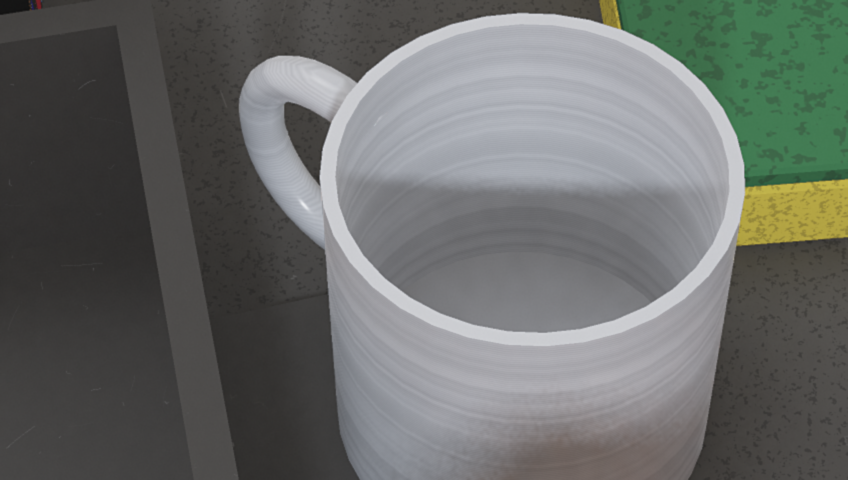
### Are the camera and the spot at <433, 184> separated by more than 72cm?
no

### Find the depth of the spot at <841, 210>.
54.0cm

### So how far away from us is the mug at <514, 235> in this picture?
53.8cm

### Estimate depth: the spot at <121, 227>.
54.9cm

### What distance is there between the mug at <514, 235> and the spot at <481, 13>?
8.2cm

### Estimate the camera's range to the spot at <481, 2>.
59.8cm

